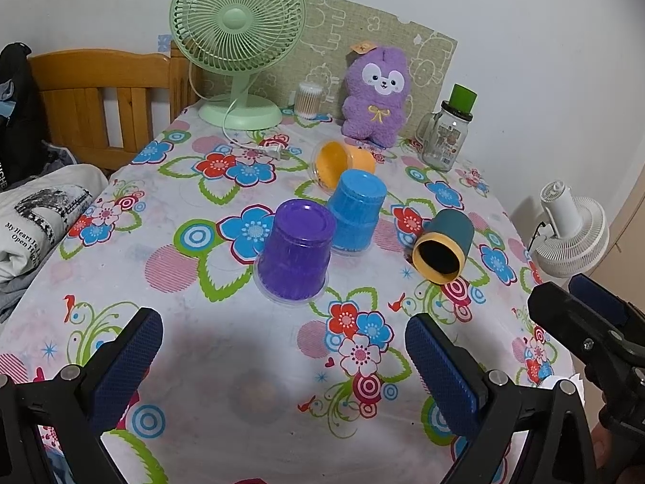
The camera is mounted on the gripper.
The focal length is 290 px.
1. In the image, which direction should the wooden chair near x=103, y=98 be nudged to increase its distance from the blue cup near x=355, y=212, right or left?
Left
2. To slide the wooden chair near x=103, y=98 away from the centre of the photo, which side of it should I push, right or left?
Right
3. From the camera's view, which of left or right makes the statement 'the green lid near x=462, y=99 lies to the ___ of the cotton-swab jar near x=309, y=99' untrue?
Left
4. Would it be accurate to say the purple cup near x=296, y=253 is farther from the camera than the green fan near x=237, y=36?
No
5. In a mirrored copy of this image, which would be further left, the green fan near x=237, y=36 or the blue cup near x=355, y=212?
The blue cup
